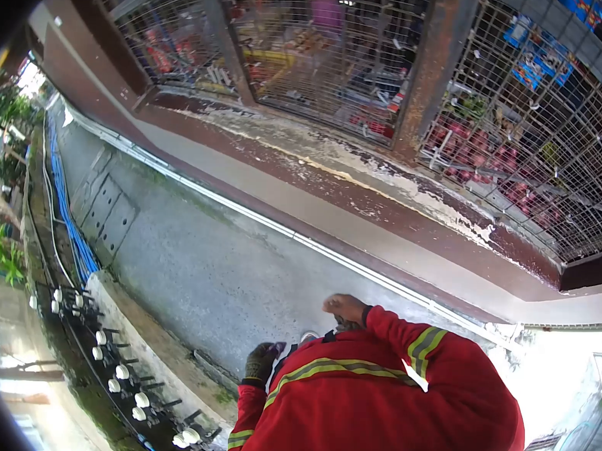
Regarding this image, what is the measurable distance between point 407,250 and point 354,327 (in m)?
0.484

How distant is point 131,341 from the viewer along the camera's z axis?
1.241m

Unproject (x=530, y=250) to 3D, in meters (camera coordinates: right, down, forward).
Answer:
(0.531, 0.057, 0.351)

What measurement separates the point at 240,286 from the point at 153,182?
4.346 feet

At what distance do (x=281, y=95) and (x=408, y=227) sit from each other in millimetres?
428

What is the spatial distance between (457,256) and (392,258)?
0.486 m

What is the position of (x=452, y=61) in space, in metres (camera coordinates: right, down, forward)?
(0.181, -0.209, 0.196)

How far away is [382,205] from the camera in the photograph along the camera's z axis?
499mm

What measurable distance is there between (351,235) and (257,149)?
1.961ft

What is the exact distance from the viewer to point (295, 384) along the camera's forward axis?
0.342 meters

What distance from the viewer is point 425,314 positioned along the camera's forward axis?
116.9 cm

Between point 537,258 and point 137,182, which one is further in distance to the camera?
point 137,182

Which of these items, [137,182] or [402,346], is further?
[137,182]

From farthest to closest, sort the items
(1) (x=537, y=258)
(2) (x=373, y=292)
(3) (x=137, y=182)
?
(3) (x=137, y=182) → (2) (x=373, y=292) → (1) (x=537, y=258)

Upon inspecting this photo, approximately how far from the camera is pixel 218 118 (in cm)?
56.1

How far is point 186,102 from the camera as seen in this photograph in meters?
0.617

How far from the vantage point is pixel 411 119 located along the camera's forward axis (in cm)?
32.9

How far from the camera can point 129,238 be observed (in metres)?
1.791

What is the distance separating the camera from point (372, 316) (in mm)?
506

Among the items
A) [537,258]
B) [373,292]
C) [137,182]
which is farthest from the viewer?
[137,182]

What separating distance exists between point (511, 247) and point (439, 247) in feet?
0.620

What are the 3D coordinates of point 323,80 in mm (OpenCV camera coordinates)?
(34, -264, 369)

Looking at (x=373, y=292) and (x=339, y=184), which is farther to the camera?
(x=373, y=292)
